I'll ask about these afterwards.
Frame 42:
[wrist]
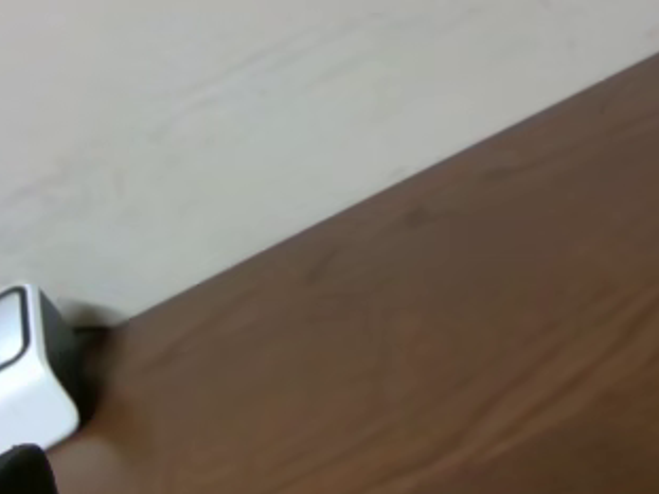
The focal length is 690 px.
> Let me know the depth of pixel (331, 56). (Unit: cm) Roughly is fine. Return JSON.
{"value_cm": 56}
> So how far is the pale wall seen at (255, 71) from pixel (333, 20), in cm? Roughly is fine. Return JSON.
{"value_cm": 7}
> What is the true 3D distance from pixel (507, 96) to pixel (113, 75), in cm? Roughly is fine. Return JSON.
{"value_cm": 32}
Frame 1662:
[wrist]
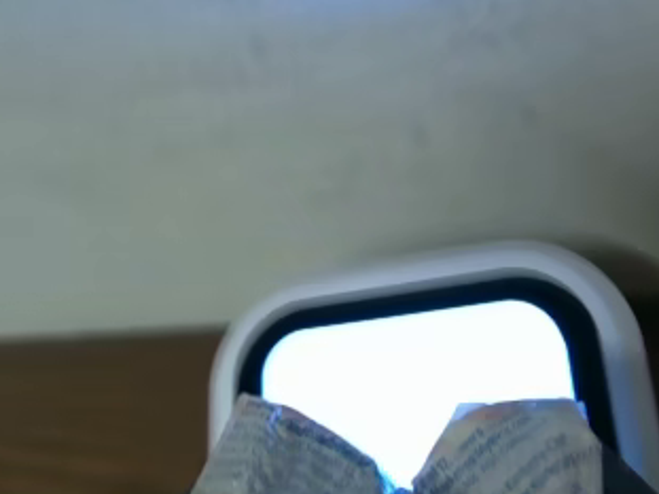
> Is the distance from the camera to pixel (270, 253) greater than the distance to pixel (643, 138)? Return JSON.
{"value": true}
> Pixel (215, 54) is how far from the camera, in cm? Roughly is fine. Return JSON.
{"value_cm": 16}
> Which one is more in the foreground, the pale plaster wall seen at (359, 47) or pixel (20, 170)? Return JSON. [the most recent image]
{"value": "pale plaster wall seen at (359, 47)"}
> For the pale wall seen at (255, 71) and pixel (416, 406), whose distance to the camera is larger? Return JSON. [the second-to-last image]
{"value": "pale wall seen at (255, 71)"}
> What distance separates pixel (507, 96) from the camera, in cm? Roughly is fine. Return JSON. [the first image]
{"value_cm": 59}
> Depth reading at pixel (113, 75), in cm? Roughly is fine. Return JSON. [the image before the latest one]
{"value_cm": 55}
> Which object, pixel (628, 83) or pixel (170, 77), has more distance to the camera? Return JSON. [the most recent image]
{"value": "pixel (170, 77)"}
